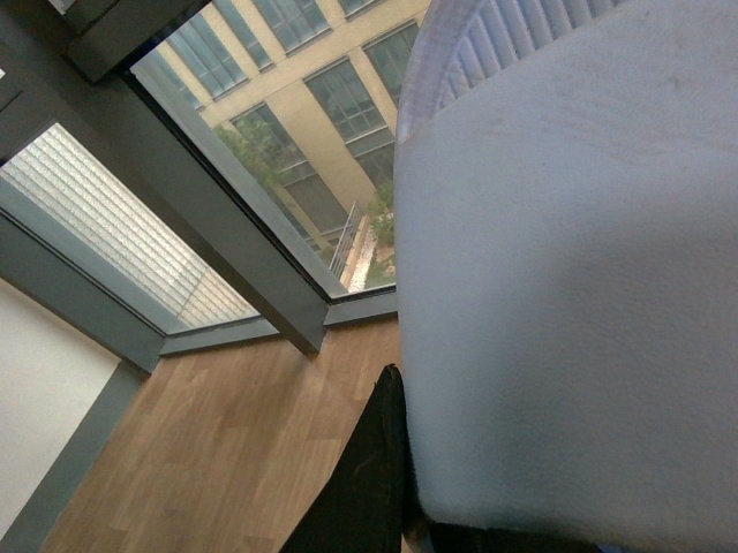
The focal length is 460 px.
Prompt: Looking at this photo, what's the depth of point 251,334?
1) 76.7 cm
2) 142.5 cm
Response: 2

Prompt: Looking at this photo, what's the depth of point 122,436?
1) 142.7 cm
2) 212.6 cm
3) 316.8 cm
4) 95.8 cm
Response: 1

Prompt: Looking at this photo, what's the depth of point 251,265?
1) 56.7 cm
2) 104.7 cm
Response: 2

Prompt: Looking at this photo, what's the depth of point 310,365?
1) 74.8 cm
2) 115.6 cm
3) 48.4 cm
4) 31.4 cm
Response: 2

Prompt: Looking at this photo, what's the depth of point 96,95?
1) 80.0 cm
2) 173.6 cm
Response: 1

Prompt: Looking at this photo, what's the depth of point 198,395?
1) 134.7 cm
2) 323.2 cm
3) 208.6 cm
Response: 1

